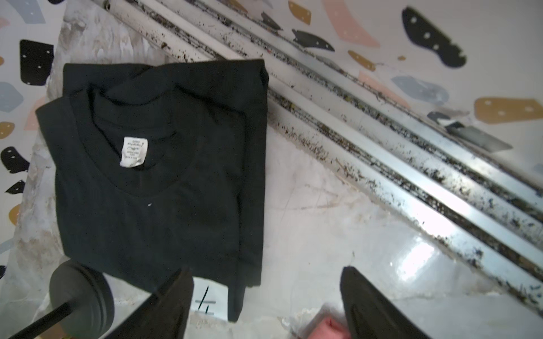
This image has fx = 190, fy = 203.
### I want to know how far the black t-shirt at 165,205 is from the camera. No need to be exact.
Roughly 8 inches.

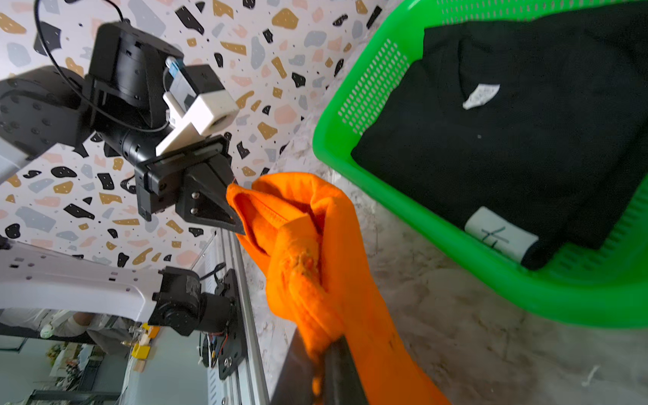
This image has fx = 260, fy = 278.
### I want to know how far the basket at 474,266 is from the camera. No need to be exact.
Roughly 7 inches.

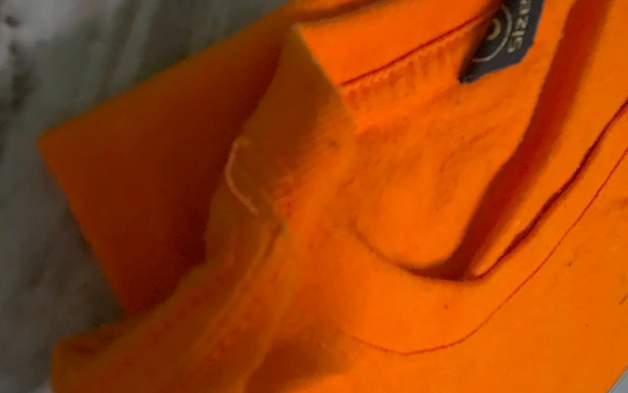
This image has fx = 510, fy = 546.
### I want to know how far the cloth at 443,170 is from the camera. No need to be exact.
Roughly 5 inches.

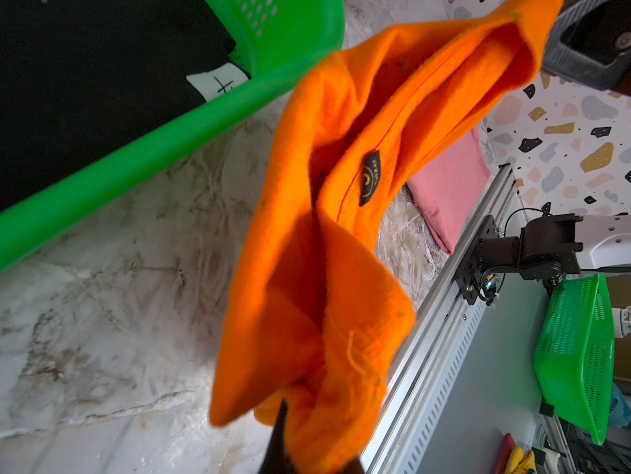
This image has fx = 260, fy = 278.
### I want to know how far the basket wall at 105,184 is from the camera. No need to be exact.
Roughly 5 inches.

